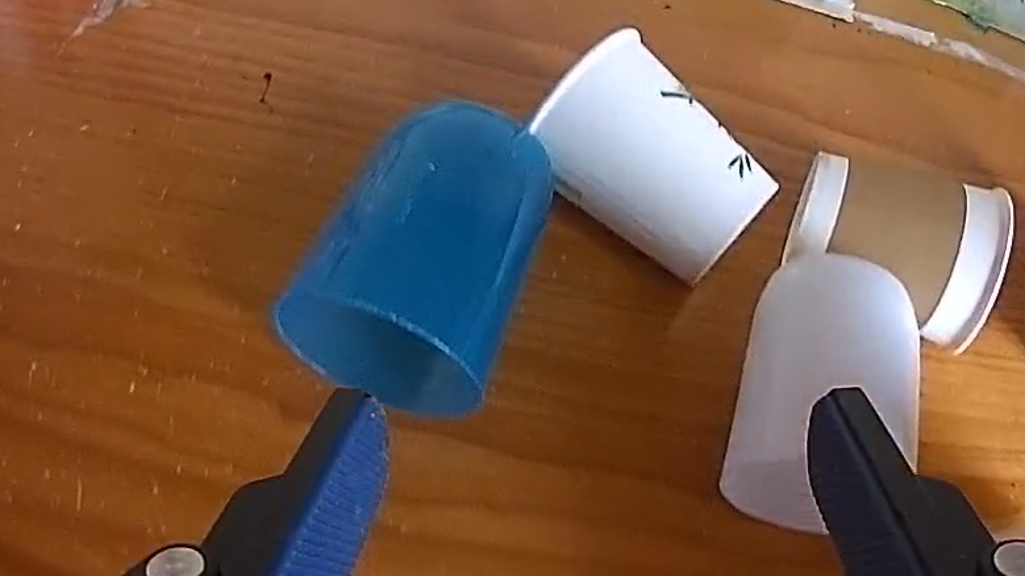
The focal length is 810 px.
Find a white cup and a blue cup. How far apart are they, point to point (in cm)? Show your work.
White cup: at (636, 145), depth ≈ 29.4 cm
Blue cup: at (401, 300), depth ≈ 23.1 cm
Offset in the image plane ≈ 8.7 cm
Depth offset = 29.4 − 23.1 = 6.3 cm
Total distance = √(offset in the image plane² + depth offset²) = √(8.7² + 6.3²) = 10.7 cm
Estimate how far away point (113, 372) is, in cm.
24.9
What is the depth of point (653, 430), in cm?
28.2
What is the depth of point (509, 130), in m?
0.290
